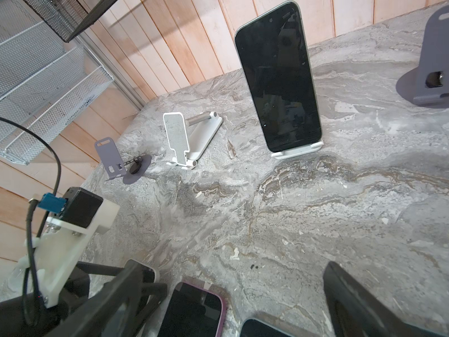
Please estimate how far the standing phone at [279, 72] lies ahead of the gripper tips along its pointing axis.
0.173 metres
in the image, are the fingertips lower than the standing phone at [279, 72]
Yes
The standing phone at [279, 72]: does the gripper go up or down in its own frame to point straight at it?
Up
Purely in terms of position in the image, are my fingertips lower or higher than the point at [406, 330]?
Higher
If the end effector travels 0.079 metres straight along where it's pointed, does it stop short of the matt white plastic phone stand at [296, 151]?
Yes
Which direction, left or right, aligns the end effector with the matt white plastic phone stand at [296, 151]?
Right
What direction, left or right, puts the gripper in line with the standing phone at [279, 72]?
Right
